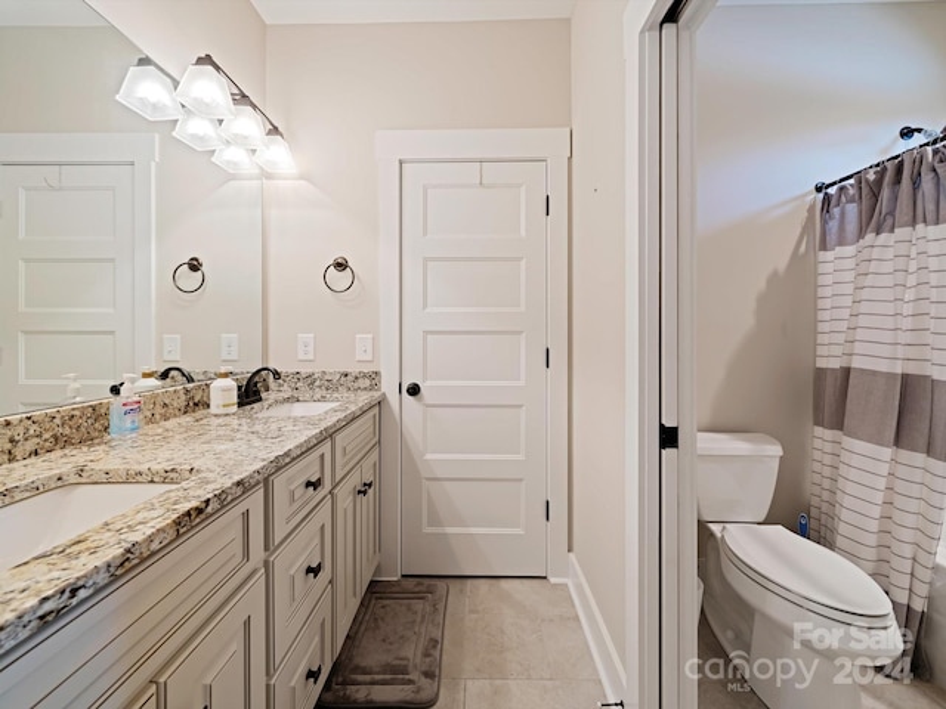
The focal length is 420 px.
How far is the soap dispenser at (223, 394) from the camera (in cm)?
158.1
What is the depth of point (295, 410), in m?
1.90
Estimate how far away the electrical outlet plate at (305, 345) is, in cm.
211.7
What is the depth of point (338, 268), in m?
2.11
